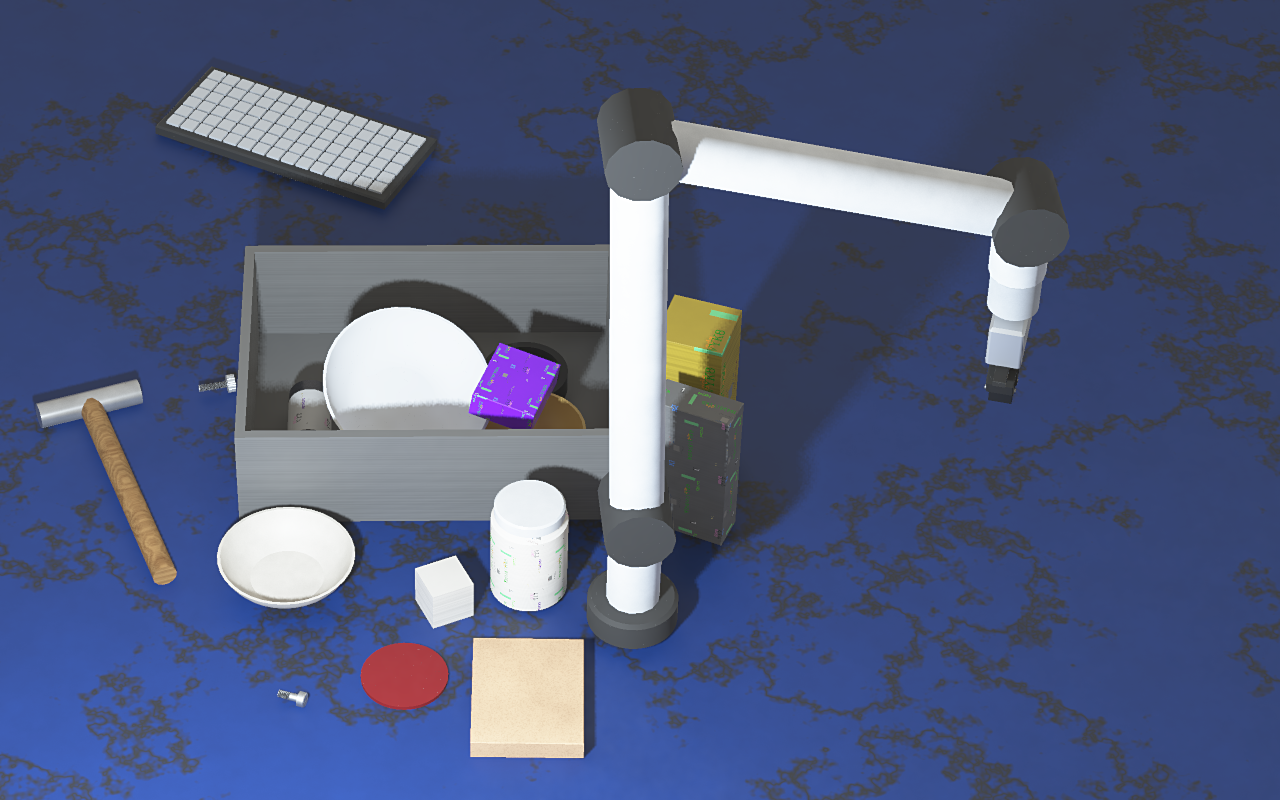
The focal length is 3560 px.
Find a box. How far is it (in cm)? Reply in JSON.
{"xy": [527, 698], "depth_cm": 348.3}
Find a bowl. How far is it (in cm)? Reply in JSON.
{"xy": [286, 557], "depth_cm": 363.8}
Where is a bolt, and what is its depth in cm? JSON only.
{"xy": [221, 385], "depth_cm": 381.5}
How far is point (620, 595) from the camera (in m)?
3.541
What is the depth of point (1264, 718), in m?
3.525
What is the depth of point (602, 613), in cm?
355.2
